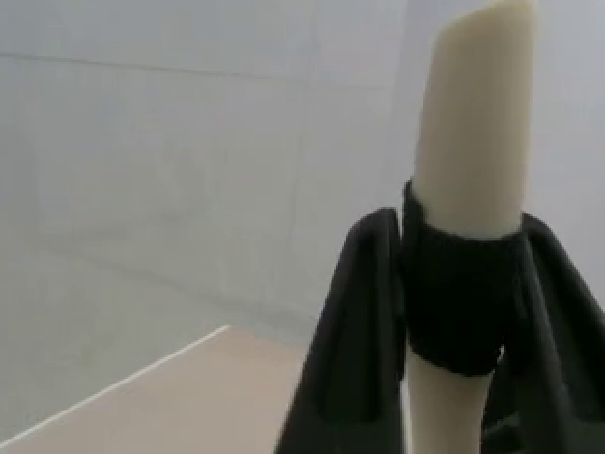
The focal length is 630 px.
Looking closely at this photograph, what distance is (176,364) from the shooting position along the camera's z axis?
1.000m

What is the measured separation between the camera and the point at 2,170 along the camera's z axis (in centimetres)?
69.3

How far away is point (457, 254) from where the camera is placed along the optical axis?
102 mm

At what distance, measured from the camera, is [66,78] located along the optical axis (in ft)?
2.434

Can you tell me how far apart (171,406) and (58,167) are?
1.112 ft

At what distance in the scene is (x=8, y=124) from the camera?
0.689 meters

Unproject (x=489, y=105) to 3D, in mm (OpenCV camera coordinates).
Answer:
(30, -20, 100)

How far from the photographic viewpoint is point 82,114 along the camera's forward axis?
0.773m

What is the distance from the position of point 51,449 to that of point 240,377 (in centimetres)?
30.2

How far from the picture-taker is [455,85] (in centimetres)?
10.2

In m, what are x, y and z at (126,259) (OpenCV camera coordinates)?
(-0.228, 0.046, 0.883)

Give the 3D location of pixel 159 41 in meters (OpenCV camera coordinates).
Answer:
(-0.168, -0.223, 0.820)

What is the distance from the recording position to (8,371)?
2.405ft

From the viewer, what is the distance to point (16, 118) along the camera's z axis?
69.7cm
